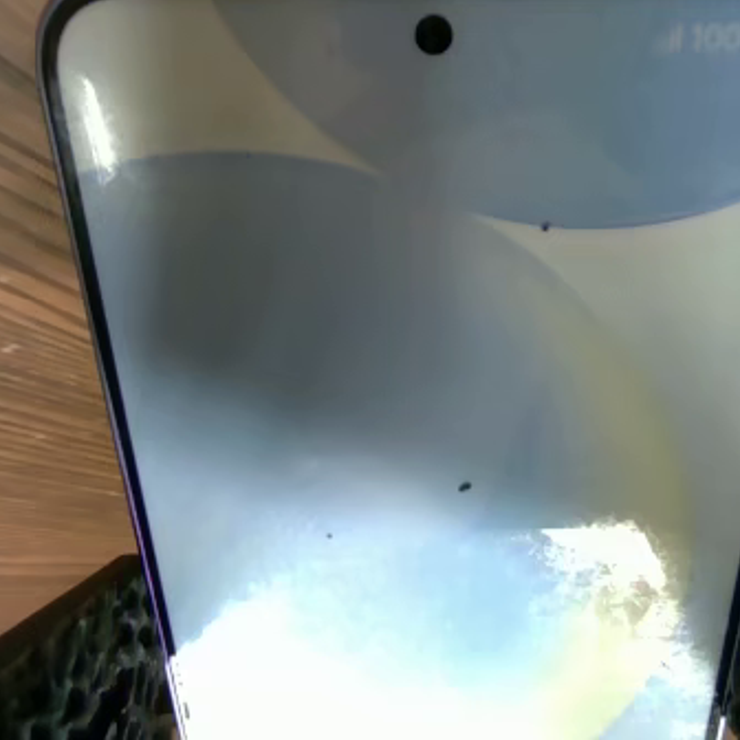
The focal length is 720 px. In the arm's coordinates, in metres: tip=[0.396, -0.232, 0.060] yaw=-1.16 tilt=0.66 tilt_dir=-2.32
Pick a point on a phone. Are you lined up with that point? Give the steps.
Phone: at (445, 190)
Spot straight below the gripper: (453, 597)
Error right in the picture ≈ 0.008 m
Error up in the picture ≈ 0.046 m
Picture right, in the arm's axes = (cos(yaw), sin(yaw)) = (cos(-1.16), sin(-1.16)) = (0.399, -0.917)
Picture up, in the arm's axes = (-sin(yaw), cos(yaw)) = (0.917, 0.399)
Move = error right · picture right + error up · picture up = 0.008 · (0.399, -0.917) + 0.046 · (0.917, 0.399) = (0.045, 0.011) m
New position = tip + move = (0.396, -0.232) + (0.045, 0.011) = (0.441, -0.221) m
Distance to move = √(0.045² + 0.011²) = 0.046 m
Lined up (within 0.02 m)? 0.046 ≥ 0.02, so no
